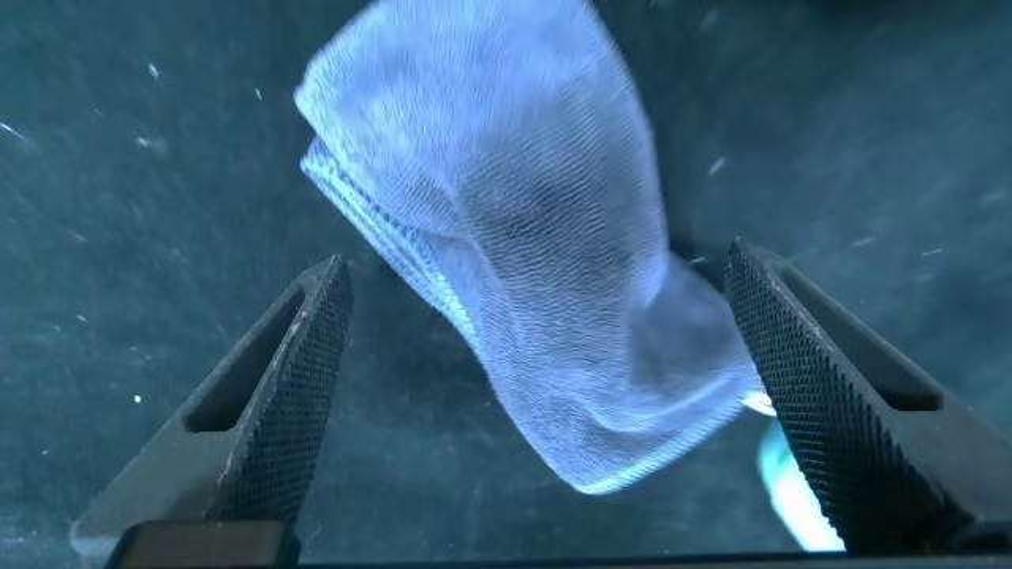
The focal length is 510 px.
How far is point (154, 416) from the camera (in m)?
0.185
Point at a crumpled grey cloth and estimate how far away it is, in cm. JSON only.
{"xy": [522, 237], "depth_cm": 11.8}
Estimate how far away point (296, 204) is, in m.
0.156
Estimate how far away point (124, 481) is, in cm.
6.9
